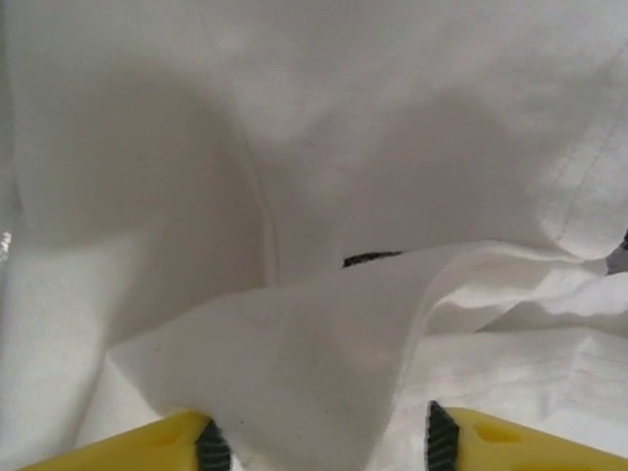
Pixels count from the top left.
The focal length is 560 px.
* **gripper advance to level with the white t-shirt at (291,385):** 0.8 cm.
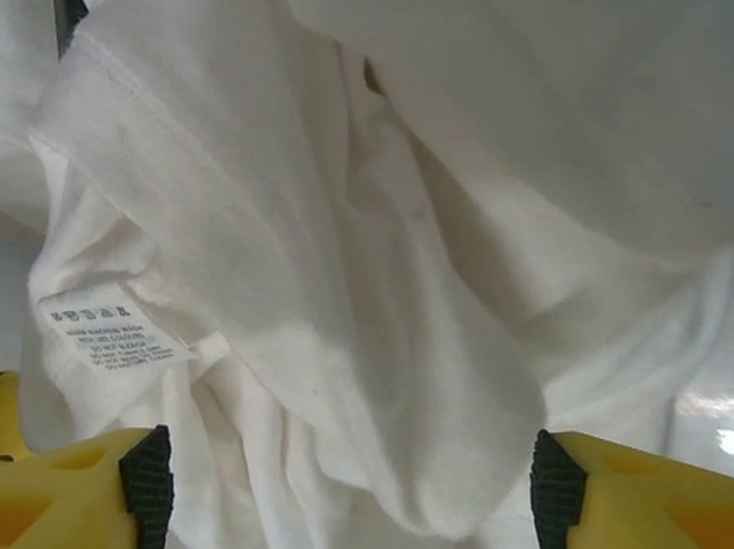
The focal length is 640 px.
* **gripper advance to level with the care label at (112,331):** 4.5 cm.
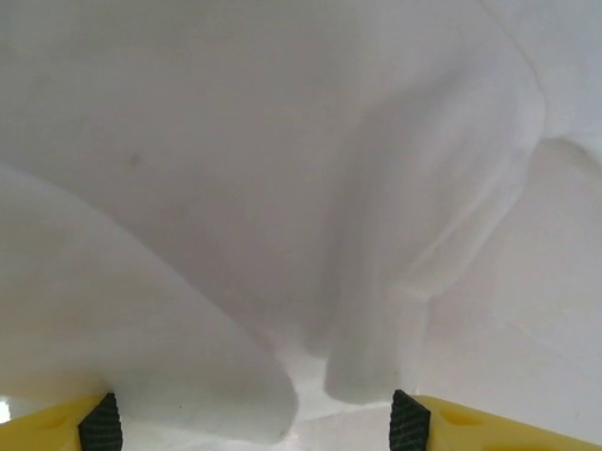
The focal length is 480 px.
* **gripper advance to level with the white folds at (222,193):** 3.0 cm.
